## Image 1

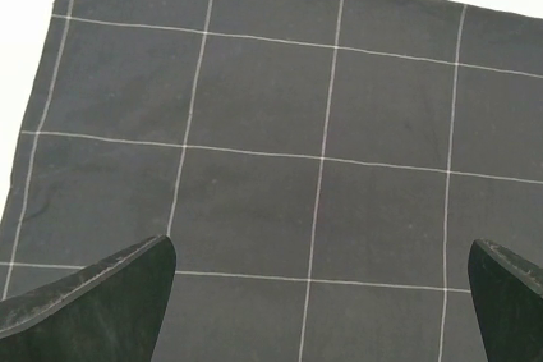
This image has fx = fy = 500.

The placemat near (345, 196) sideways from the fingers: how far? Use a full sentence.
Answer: With respect to the gripper tips, the lateral displacement of the placemat near (345, 196) is 0.9 centimetres right.
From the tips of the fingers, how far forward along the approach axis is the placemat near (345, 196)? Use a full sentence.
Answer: The approach-axis offset between the TCP and the placemat near (345, 196) is 14.1 centimetres.
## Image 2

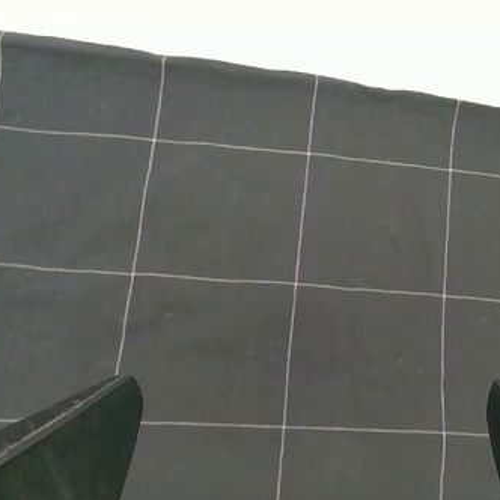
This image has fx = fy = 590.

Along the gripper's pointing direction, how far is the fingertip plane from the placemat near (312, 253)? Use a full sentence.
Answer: The fingertips would draw level with the placemat near (312, 253) after a forward move of 18.4 centimetres.
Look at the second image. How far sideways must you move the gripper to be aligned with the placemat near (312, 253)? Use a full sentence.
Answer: To be in line with the placemat near (312, 253), the fingertips should slide 1.0 centimetres left.
